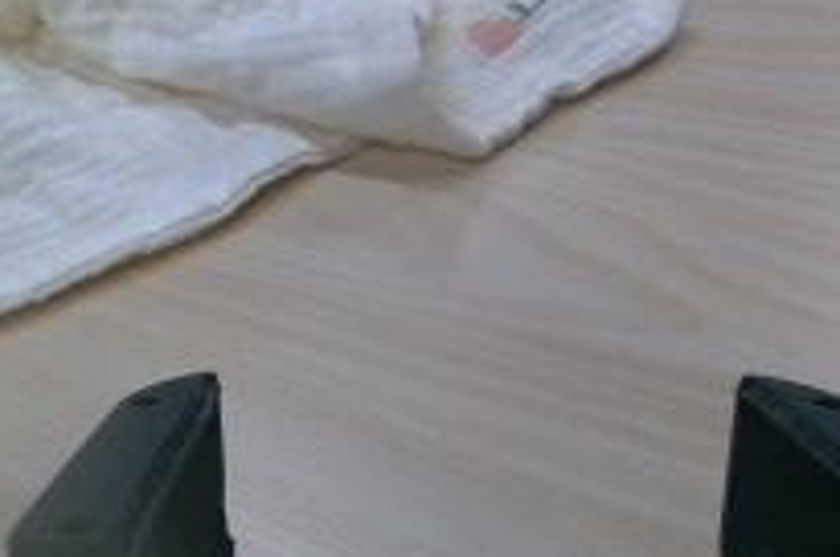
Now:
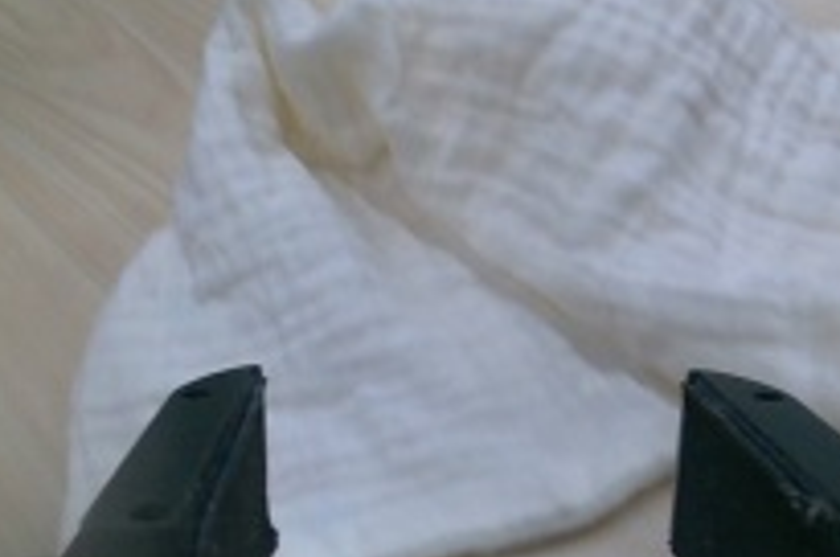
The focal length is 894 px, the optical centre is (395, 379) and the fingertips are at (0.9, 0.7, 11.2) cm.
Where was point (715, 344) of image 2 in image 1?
[296, 67]
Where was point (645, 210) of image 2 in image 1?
[235, 0]
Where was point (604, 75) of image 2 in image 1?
out of view
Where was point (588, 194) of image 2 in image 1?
out of view
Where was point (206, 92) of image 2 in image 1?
out of view
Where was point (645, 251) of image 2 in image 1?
[238, 25]
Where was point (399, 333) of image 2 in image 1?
[64, 129]
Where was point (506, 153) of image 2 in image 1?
out of view
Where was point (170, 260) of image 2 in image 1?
out of view
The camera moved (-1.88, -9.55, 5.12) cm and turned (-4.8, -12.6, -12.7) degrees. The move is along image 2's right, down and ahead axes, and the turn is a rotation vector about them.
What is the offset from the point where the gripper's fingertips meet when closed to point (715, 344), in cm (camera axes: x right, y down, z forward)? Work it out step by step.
Same point in image 1: (296, 67)
Lens distortion: small
Without the rotation = (296, 67) rotated by (4.8, 12.6, 12.7) degrees = (575, -15)
Shift in y = -15 − 344 = -359 px
Pixels from centre = -15 − 379 = -394 px
Depth = (focal length × move down − pixels from centre × move ahead) / shift = (894 × (-9.55) − (-394) × 5.12) / (-359) = (-8537.7 − (-2017.28)) / (-359) = -6520.42 / (-359) = 18.2 cm
Right of the camera = (x − centre x) × depth / focal length = (715 − 395) × 18.2 / 894 = 6.5 cm
Down from the camera = (y − centre y) × depth / focal length = (344 − 379) × 18.2 / 894 = -0.7 cm
Offset = (right, down, depth) − fingertips = (6.5, -0.7, 18.2) − (0.9, 0.7, 11.2) = (5.6, -1.4, 7.0) cm
Between the fingers? no
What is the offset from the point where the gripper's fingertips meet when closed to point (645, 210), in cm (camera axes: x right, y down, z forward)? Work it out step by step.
Same point in image 1: (235, 0)
Lens distortion: small
Without the rotation = (235, 0) rotated by (4.8, 12.6, 12.7) degrees = (528, -95)
Shift in y = -95 − 210 = -305 px
Pixels from centre = -95 − 379 = -474 px
Depth = (focal length × move down − pixels from centre × move ahead) / shift = (894 × (-9.55) − (-474) × 5.12) / (-305) = (-8537.7 − (-2426.88)) / (-305) = -6110.82 / (-305) = 20.0 cm
Right of the camera = (x − centre x) × depth / focal length = (645 − 395) × 20.0 / 894 = 5.6 cm
Down from the camera = (y − centre y) × depth / focal length = (210 − 379) × 20.0 / 894 = -3.8 cm
Offset = (right, down, depth) − fingertips = (5.6, -3.8, 20.0) − (0.9, 0.7, 11.2) = (4.7, -4.5, 8.8) cm
Between the fingers? no
